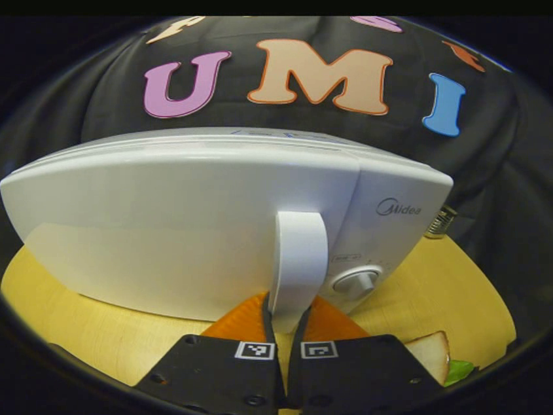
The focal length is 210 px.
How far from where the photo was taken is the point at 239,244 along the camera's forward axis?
10.7 cm

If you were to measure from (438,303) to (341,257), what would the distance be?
0.961 feet

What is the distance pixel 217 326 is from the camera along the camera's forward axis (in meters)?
0.08

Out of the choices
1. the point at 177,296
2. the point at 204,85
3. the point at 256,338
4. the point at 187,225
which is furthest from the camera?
the point at 204,85

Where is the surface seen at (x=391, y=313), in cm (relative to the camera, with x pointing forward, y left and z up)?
(22.3, -16.0, -16.7)

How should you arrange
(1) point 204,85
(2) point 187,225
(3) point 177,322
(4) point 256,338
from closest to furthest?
(4) point 256,338
(2) point 187,225
(3) point 177,322
(1) point 204,85

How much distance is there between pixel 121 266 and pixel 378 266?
192 mm

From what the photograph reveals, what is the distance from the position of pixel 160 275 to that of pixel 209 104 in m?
0.53

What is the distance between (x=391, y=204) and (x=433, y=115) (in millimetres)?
592

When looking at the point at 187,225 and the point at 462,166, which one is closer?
the point at 187,225

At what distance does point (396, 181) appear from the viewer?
0.305 ft

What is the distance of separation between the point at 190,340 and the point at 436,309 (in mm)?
355

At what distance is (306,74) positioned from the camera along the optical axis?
0.43 meters

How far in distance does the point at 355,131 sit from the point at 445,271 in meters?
0.46

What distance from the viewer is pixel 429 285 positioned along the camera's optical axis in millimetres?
280

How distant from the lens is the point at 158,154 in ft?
0.26

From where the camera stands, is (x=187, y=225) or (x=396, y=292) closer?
(x=187, y=225)

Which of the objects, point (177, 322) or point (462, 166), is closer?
point (177, 322)

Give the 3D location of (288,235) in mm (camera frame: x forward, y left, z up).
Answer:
(87, -5, -13)

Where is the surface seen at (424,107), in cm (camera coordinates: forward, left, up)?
(41.7, -41.0, 33.6)

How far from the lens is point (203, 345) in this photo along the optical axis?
0.208ft

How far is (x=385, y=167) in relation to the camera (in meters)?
0.09

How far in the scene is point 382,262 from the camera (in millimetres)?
133
